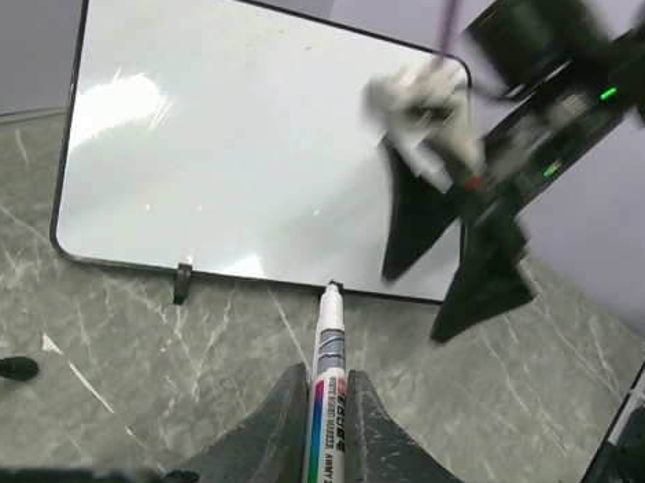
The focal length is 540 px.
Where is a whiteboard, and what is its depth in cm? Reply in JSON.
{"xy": [223, 155], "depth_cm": 53.5}
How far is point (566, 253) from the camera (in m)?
0.81
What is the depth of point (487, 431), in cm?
54.0
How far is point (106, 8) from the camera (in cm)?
50.9
